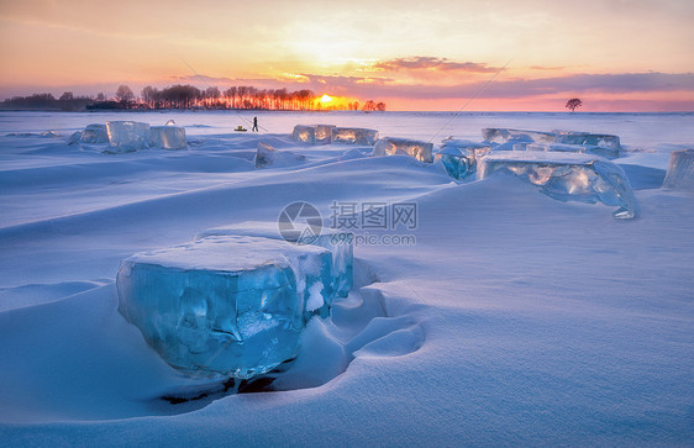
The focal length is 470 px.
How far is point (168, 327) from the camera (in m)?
2.60
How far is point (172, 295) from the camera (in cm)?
257.4
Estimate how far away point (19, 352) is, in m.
2.60
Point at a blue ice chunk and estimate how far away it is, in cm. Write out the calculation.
Position in the image: (225, 302)
Edge pixels: (119, 310), (329, 293)
Size in pixels = √((329 - 119)² + (310 - 293)²) = 211 px
Actual size ≈ 116.8 cm
Depth = focal length · actual size / size in pixels = 470 · 116.8 / 211 = 260.2 cm
